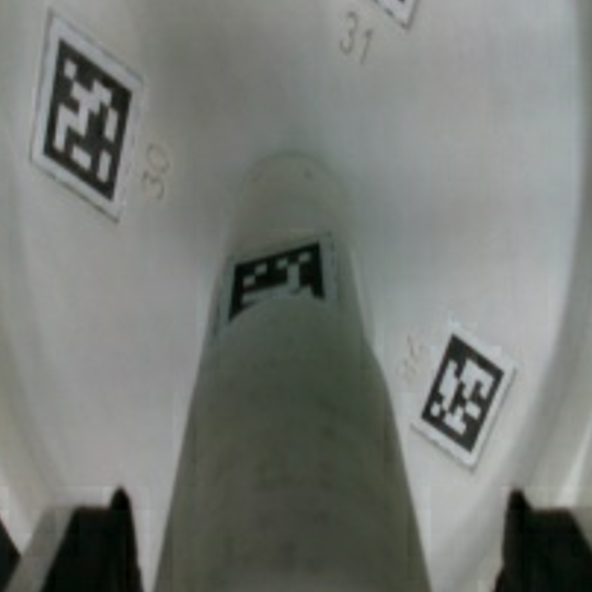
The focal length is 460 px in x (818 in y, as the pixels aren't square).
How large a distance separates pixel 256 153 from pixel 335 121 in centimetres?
2.3

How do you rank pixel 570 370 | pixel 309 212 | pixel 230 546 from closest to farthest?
pixel 230 546
pixel 309 212
pixel 570 370

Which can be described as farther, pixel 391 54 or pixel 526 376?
pixel 526 376

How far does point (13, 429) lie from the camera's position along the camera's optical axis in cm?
15.2

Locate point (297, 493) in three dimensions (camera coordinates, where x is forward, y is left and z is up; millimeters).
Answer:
(70, 0, -17)

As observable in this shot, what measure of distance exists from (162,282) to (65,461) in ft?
0.177

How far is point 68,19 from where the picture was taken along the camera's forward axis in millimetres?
125

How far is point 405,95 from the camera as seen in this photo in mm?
131

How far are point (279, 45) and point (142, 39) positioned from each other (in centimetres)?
3.7

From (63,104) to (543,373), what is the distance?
0.506ft

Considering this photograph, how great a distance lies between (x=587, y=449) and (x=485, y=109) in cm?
6.9

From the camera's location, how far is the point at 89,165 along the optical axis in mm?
135

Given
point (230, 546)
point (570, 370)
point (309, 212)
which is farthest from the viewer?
point (570, 370)

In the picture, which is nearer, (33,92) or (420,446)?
(33,92)

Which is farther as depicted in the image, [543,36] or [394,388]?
[394,388]

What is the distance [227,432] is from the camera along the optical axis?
79 mm

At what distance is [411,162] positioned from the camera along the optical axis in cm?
13.5

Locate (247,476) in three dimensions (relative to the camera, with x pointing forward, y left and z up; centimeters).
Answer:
(7.3, 0.8, -1.6)

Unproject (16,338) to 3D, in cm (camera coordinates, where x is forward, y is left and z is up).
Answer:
(14.8, 8.9, -0.8)

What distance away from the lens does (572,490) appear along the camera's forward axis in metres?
0.149

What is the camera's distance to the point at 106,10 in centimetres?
12.4

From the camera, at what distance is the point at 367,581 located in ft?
0.208

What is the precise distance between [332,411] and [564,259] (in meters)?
0.100
